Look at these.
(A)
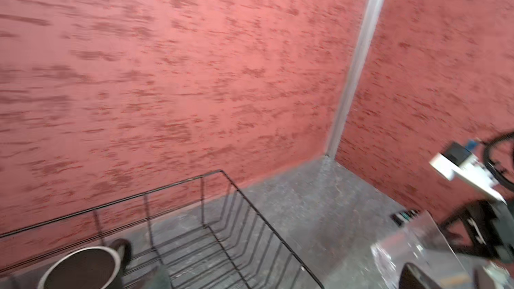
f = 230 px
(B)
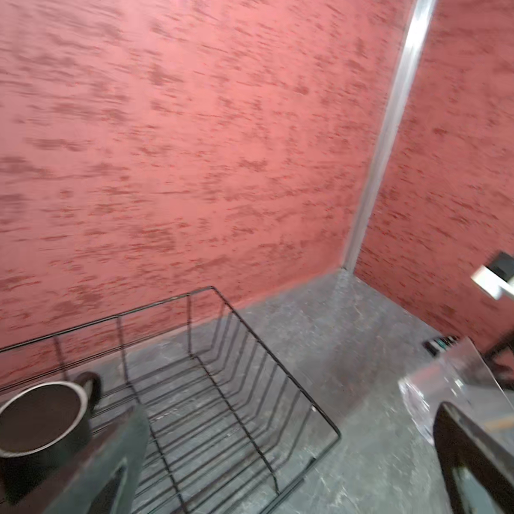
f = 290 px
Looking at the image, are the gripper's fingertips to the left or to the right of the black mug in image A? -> right
